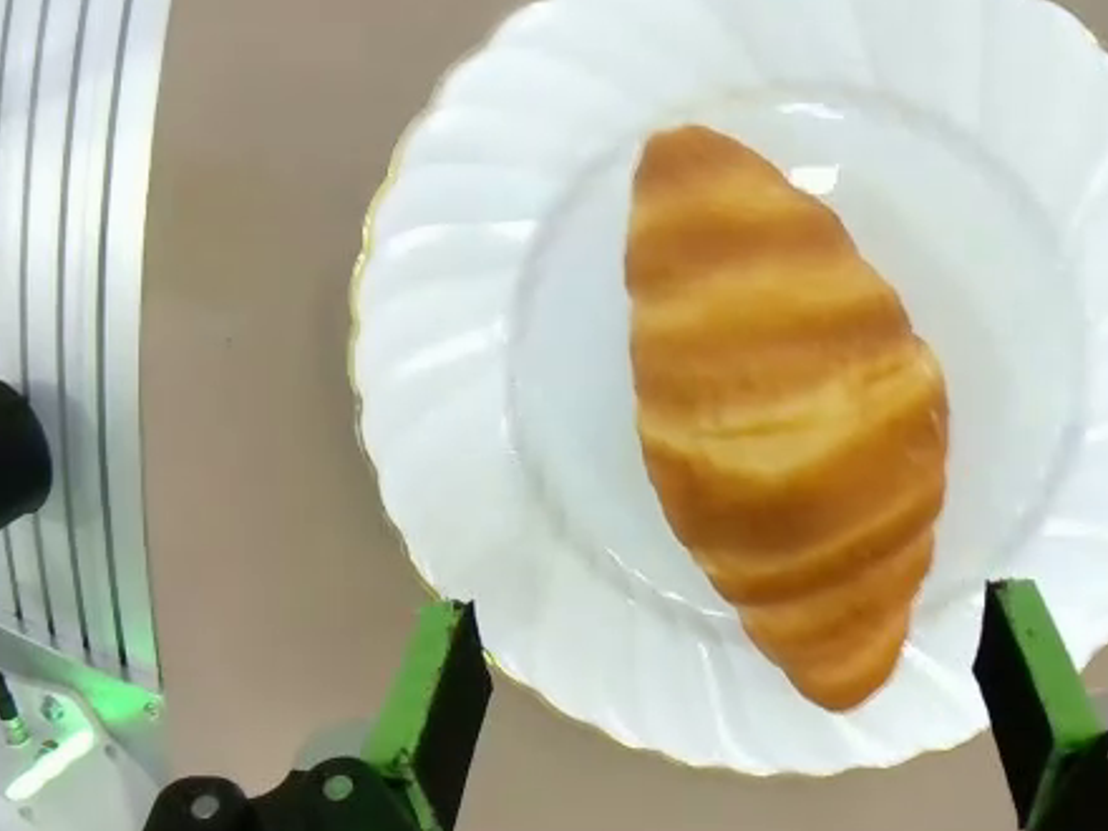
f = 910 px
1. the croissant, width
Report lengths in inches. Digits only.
2.7
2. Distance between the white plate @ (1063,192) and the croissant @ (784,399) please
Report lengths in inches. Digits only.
3.4
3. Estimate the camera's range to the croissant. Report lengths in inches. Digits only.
7.1
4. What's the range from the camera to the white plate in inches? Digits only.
7.9
